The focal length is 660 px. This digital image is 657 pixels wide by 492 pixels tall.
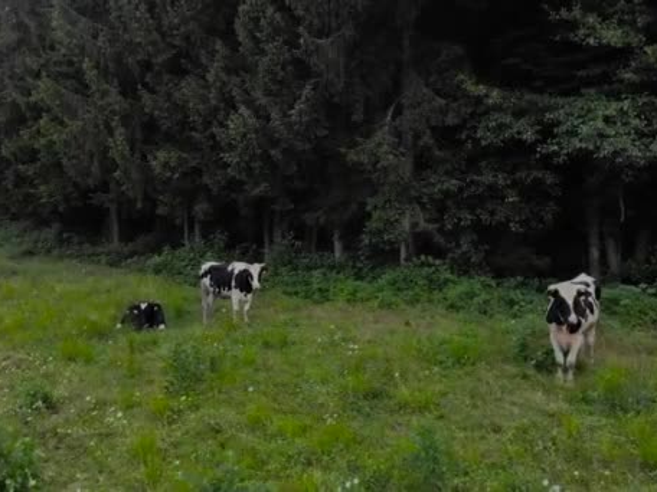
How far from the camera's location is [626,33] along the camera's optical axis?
12778 mm

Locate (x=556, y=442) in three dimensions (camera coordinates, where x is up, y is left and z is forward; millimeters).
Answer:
(-2130, -2473, 7036)

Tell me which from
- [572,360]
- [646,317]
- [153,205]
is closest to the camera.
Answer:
[572,360]

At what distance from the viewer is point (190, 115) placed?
60.7 feet

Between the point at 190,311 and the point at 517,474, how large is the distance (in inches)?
360

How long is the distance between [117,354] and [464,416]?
553cm

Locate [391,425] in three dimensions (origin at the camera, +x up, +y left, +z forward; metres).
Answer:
(-2.10, -0.73, 7.70)

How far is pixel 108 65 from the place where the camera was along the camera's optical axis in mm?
20919

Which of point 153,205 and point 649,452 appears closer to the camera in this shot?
point 649,452

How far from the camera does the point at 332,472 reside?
6648 millimetres

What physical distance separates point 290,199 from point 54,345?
26.3 ft

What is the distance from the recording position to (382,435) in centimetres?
739

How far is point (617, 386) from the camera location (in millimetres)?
8087

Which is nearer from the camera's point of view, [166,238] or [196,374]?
[196,374]

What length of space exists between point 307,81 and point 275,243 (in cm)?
486

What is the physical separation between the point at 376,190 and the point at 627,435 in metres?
9.61

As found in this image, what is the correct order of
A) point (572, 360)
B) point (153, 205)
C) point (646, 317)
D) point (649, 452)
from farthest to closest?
point (153, 205) → point (646, 317) → point (572, 360) → point (649, 452)

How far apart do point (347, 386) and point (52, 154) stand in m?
18.6

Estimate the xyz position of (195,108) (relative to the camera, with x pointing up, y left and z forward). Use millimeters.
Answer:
(3695, 3567, 17947)

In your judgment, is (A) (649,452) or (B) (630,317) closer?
(A) (649,452)

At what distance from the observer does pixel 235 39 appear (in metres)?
18.4

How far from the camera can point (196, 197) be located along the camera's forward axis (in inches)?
783

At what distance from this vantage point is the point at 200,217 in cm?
1901
